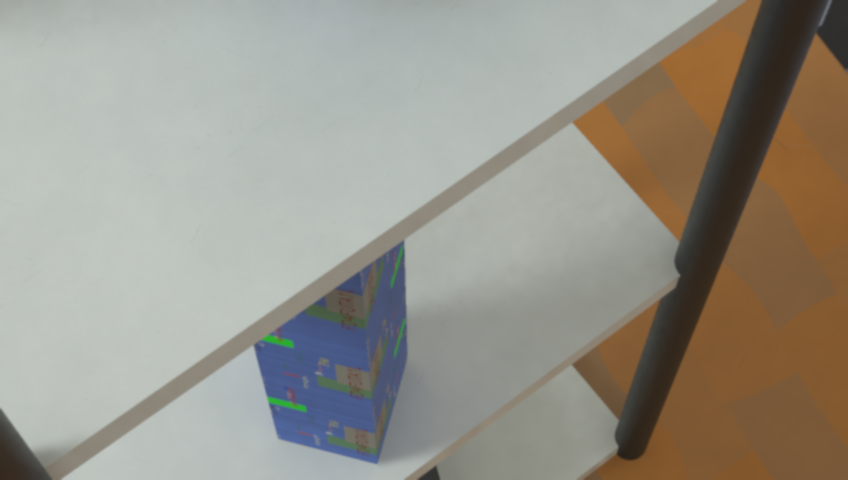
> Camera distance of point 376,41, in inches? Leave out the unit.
18
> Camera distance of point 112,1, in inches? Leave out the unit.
18
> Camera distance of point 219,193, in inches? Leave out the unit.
18
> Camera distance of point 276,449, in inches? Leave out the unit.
26
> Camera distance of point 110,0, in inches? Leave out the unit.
18
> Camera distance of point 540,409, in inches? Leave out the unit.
36
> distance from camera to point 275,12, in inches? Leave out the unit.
18
